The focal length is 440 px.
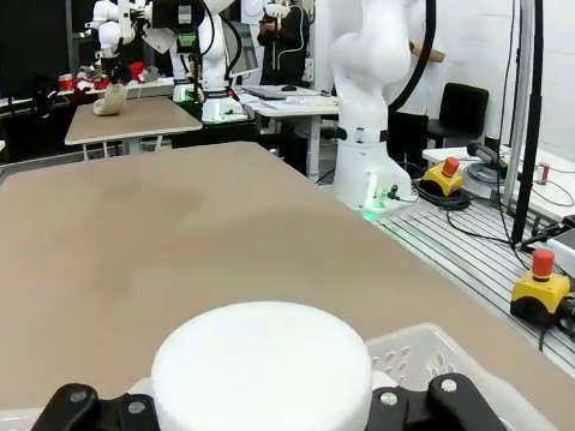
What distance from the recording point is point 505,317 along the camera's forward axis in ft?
1.994

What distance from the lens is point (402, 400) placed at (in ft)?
0.345

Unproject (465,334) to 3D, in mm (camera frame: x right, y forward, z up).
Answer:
(164, 367, -107)

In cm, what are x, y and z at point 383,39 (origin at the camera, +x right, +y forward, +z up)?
(19.2, 80.0, 34.8)

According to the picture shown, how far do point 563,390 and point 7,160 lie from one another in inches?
184.73

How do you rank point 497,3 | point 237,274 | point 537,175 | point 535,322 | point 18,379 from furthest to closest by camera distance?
point 497,3 → point 537,175 → point 535,322 → point 237,274 → point 18,379

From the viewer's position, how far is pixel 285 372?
0.094m

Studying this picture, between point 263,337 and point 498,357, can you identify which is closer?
point 263,337

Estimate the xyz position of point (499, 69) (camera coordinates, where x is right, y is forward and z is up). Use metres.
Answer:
(1.517, 2.729, 1.043)

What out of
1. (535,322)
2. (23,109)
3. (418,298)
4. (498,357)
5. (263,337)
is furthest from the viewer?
(23,109)

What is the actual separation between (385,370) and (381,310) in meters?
0.155

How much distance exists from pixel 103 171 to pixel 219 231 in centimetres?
40.8

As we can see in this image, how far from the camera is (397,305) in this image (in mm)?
412

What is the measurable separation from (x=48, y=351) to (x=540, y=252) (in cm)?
66.0

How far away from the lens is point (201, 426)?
0.080 metres

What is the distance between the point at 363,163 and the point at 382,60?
23.1 centimetres

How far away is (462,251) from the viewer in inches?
32.20

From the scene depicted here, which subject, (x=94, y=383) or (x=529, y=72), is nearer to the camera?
(x=94, y=383)

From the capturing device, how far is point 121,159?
911 mm

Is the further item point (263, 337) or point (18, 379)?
point (18, 379)

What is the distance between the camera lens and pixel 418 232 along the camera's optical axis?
2.934ft

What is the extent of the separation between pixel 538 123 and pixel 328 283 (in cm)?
49.1

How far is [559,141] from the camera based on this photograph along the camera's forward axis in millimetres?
2411
